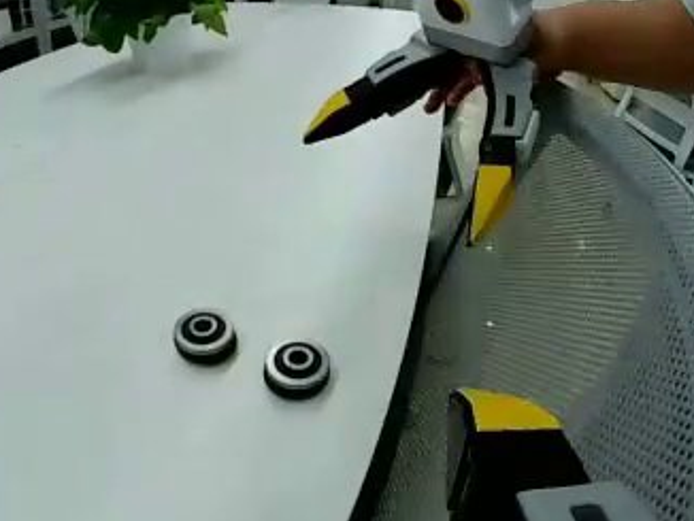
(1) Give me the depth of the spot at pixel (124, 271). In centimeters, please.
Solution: 36.4 cm
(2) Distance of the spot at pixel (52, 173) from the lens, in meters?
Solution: 0.494 m
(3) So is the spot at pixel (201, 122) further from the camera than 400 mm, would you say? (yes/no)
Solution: yes
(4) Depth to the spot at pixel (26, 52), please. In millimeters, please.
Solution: 2118 mm
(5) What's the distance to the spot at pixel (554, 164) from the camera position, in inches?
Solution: 12.4 in
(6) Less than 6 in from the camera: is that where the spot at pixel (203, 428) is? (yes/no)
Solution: no
